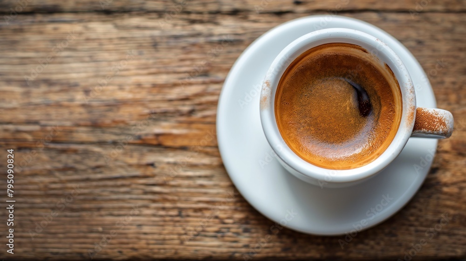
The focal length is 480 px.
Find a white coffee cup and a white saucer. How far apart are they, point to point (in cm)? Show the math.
White coffee cup: pixel (397, 141), depth ≈ 23.3 cm
White saucer: pixel (291, 188), depth ≈ 27.0 cm
Gap in the image plane ≈ 5.4 cm
Depth gap = 27.0 - 23.3 = 3.7 cm
Distance = √(gap in the image plane² + depth gap²) = √(5.4² + 3.7²) = 6.5 cm
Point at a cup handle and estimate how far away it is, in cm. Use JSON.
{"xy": [432, 123], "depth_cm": 23.2}
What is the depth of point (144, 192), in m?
0.310
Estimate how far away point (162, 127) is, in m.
0.311
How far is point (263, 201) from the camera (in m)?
0.272
